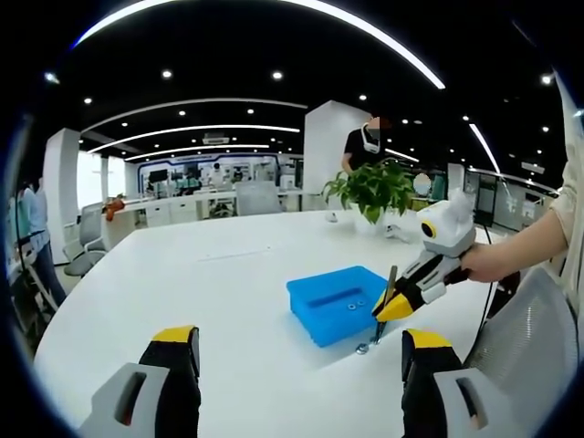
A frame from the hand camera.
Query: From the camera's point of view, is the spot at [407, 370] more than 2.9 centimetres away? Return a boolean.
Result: true
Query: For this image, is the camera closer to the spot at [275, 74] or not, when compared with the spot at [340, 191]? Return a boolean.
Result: false
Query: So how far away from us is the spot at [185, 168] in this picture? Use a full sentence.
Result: In camera coordinates, the spot at [185, 168] has a depth of 427.0 centimetres.
